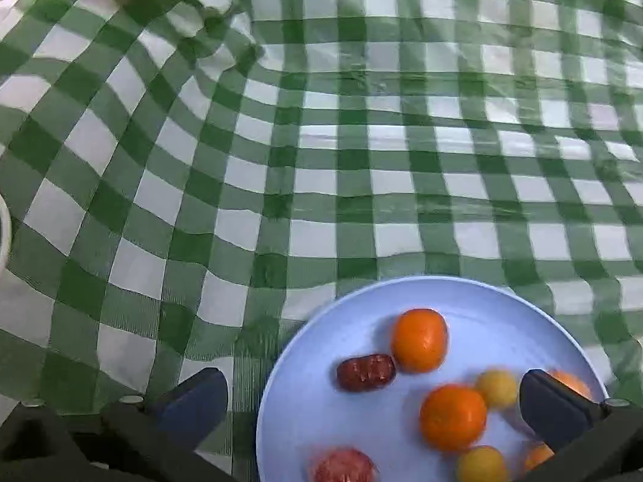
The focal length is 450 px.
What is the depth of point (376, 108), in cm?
41.6
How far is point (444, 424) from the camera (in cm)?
22.0
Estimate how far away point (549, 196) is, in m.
0.363
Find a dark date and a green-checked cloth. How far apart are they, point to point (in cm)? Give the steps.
Dark date: at (358, 374), depth ≈ 24.2 cm
Green-checked cloth: at (566, 82), depth ≈ 43.2 cm
Difference across the image ≈ 33.8 cm
Depth difference = 43.2 − 24.2 = 19.0 cm
Total distance = √(difference across the image² + depth difference²) = √(33.8² + 19.0²) = 38.8 cm
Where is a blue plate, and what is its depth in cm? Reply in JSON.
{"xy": [307, 415], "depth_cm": 23.2}
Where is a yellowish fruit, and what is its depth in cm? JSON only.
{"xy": [482, 470], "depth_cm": 20.7}
